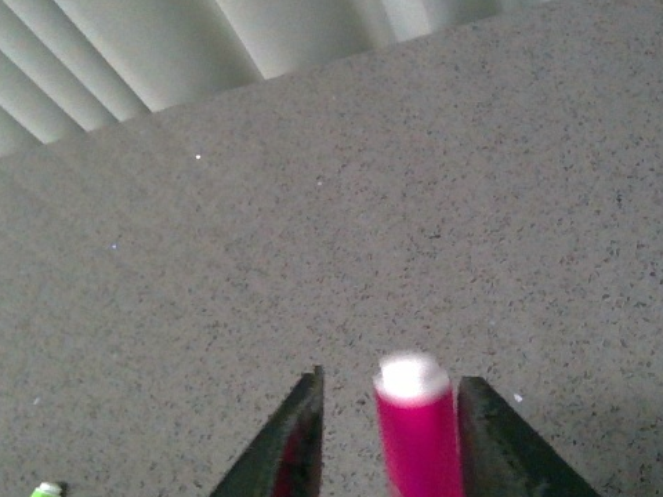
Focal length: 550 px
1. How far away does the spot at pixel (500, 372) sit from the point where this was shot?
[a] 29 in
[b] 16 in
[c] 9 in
c
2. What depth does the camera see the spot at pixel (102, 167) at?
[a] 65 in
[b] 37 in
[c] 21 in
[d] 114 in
c
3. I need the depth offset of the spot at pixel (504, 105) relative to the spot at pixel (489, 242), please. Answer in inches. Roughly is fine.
2 in
